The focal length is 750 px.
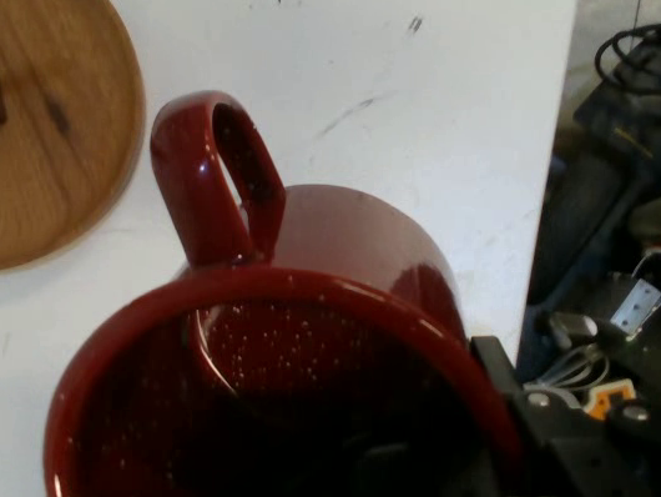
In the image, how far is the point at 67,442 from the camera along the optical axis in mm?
136

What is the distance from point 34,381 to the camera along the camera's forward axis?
1.117 ft

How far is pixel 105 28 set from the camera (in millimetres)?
331

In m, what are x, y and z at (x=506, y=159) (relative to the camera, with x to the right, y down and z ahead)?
(0.079, -0.040, 0.338)

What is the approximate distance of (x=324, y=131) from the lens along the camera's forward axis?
0.341 metres

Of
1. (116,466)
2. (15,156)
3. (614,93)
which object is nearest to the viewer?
(116,466)

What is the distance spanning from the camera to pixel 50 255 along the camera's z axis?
342mm

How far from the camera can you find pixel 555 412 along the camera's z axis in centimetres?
13.4

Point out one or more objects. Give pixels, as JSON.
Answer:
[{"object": "red mug", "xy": [296, 362]}]

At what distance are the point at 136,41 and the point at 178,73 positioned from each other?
2.4 centimetres

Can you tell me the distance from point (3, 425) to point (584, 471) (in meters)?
0.300

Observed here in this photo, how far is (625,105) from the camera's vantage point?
2.474 ft

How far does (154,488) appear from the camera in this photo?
0.165 metres

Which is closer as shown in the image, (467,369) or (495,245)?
(467,369)

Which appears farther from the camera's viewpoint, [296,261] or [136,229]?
[136,229]

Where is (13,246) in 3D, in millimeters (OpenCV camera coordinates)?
(-138, -1, 330)

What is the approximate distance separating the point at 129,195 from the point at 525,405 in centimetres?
24.7

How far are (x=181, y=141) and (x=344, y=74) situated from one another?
0.224 meters
